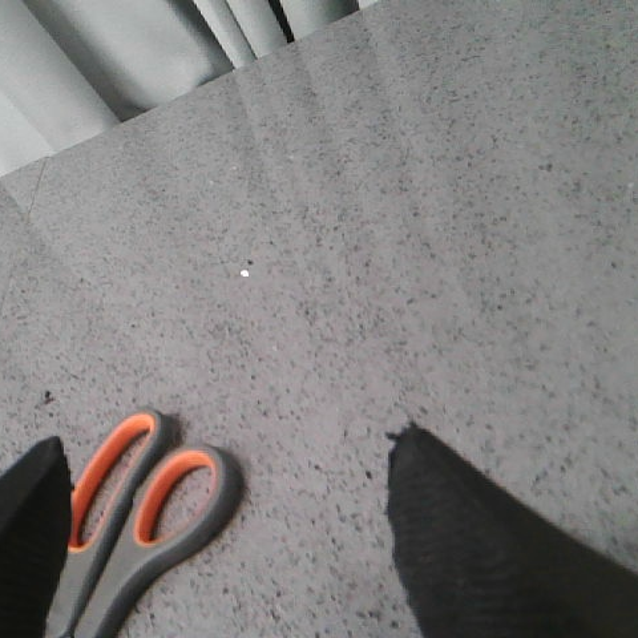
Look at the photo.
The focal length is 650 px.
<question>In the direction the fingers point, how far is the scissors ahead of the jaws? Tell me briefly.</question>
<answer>10.7 centimetres from the fingertips.</answer>
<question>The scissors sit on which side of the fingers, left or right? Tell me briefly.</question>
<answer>Left!</answer>
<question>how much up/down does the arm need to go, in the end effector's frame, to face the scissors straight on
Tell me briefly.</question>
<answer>A correction of 11.5 centimetres down.</answer>
